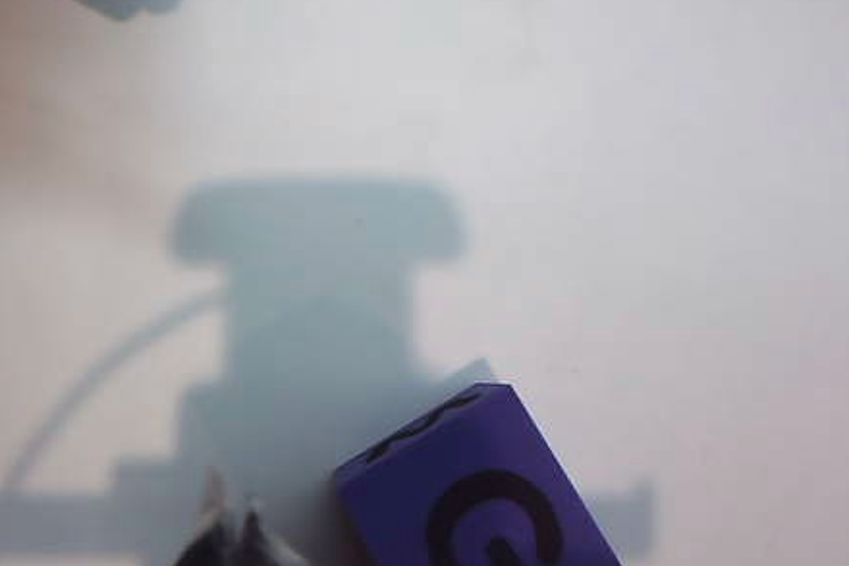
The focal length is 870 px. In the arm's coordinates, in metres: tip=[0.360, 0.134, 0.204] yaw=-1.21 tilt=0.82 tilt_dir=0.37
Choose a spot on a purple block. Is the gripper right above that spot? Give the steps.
Purple block: at (487, 545)
Spot straight below the gripper: (297, 465)
Gap right in the picture ≈ 0.047 m
Gap up in the picture ≈ -0.016 m
Picture right, in the arm's axes = (cos(yaw), sin(yaw)) = (cos(-1.21), sin(-1.21)) = (0.353, -0.936)
Picture up, in the arm's axes = (-sin(yaw), cos(yaw)) = (0.936, 0.353)
Move = gap right × picture right + gap up × picture up = 0.047 × (0.353, -0.936) + (-0.016) × (0.936, 0.353) = (0.002, -0.050) m
Goal = tip + move = (0.360, 0.134) + (0.002, -0.050) = (0.362, 0.084) m
Length of the move = √(0.002² + (-0.050)²) = 0.050 m
Lined up (within 0.02 m)? 0.050 ≥ 0.02, so no
